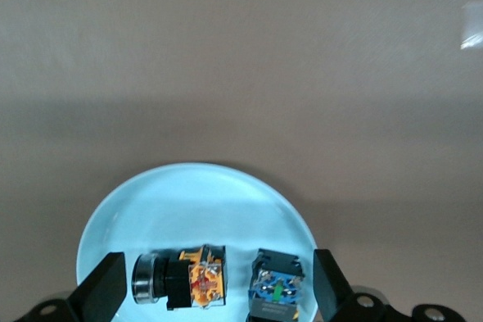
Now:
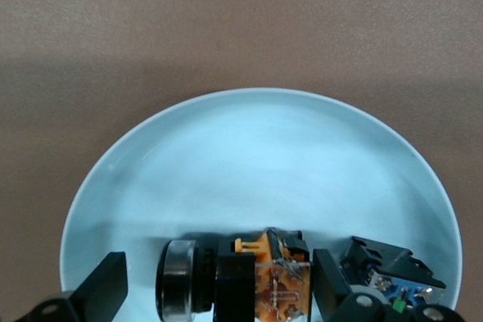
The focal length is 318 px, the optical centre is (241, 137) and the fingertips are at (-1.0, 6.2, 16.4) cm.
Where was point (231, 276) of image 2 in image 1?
[174, 273]
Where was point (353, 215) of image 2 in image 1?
[258, 236]
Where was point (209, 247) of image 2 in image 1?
[164, 257]
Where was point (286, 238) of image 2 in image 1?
[213, 250]
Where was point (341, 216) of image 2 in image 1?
[252, 237]
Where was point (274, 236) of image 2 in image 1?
[206, 249]
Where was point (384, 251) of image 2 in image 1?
[275, 256]
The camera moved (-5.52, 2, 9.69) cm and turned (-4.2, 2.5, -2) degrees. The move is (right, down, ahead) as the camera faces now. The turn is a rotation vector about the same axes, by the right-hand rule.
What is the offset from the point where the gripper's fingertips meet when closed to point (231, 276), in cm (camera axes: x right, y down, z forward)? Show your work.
In image 1: (174, 273)
Lens distortion: small
With the camera's turn undone = (174, 273) rotated by (4.2, -2.5, 2) degrees = (157, 245)
Disparity in x = 157 - 231 = -74 px
Pixels from centre = 157 - 241 = -84 px
Depth = (focal length × move right - pixels from centre × move ahead) / disparity = (318 × (-5.52) - (-84) × 9.69) / (-74) = (-1755.36 - (-813.96)) / (-74) = -941.4 / (-74) = 12.7 cm
Right of the camera = (x - centre x) × depth / focal length = (231 - 241) × 12.7 / 318 = -0.4 cm
Down from the camera = (y - centre y) × depth / focal length = (276 - 137) × 12.7 / 318 = 5.6 cm
From the fingertips = (right, down, depth) - fingertips = (-0.4, 5.6, 12.7) - (-1.0, 6.2, 16.4) = (0.6, -0.6, -3.7) cm
Between the fingers? maybe
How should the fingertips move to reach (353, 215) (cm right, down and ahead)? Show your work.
In image 1: (258, 236)
Lens distortion: small
With the camera's turn undone = (258, 236) rotated by (4.2, -2.5, 2) degrees = (241, 211)
Disparity in x = 241 - 353 = -112 px
Pixels from centre = 241 - 241 = 0 px
Depth = (focal length × move right - pixels from centre × move ahead) / disparity = (318 × (-5.52) - 0 × 9.69) / (-112) = (-1755.36 - 0) / (-112) = -1755.36 / (-112) = 15.7 cm
Right of the camera = (x - centre x) × depth / focal length = (353 - 241) × 15.7 / 318 = 5.5 cm
Down from the camera = (y - centre y) × depth / focal length = (215 - 137) × 15.7 / 318 = 3.9 cm
From the fingertips = (right, down, depth) - fingertips = (5.5, 3.9, 15.7) - (-1.0, 6.2, 16.4) = (6.5, -2.3, -0.7) cm
Between the fingers? no
